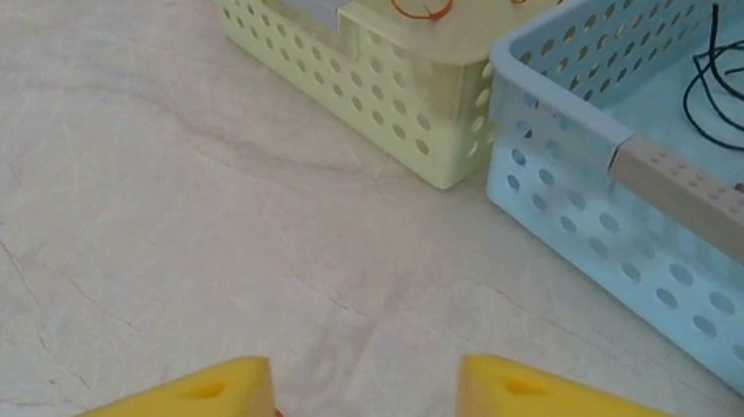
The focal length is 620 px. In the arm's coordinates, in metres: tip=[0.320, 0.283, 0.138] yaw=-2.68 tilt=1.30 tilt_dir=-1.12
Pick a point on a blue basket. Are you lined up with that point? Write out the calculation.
Blue basket: at (597, 172)
Where the gripper would land if lowered vertically: below the picture
Offset right in the picture ≈ 0.084 m
Offset up in the picture ≈ 0.111 m
Picture right, in the arm's axes = (cos(yaw), sin(yaw)) = (cos(-2.68), sin(-2.68)) = (-0.895, -0.445)
Picture up, in the arm's axes = (-sin(yaw), cos(yaw)) = (0.445, -0.895)
Move = offset right × picture right + offset up × picture up = 0.084 × (-0.895, -0.445) + 0.111 × (0.445, -0.895) = (-0.026, -0.137) m
Goal = tip + move = (0.320, 0.283) + (-0.026, -0.137) = (0.294, 0.146) m
Length of the move = √((-0.026)² + (-0.137)²) = 0.139 m
Lined up (within 0.02 m)? 0.139 ≥ 0.02, so no
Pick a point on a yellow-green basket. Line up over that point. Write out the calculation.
Yellow-green basket: at (333, 32)
Where the gripper would land if lowered vertically: below the picture
Offset right in the picture ≈ -0.011 m
Offset up in the picture ≈ 0.196 m
Picture right, in the arm's axes = (cos(yaw), sin(yaw)) = (cos(-2.68), sin(-2.68)) = (-0.895, -0.445)
Picture up, in the arm's axes = (-sin(yaw), cos(yaw)) = (0.445, -0.895)
Move = offset right × picture right + offset up × picture up = -0.011 × (-0.895, -0.445) + 0.196 × (0.445, -0.895) = (0.097, -0.171) m
Goal = tip + move = (0.320, 0.283) + (0.097, -0.171) = (0.417, 0.112) m
Length of the move = √(0.097² + (-0.171)²) = 0.197 m
Lined up already (within 0.02 m)? 0.197 ≥ 0.02, so no
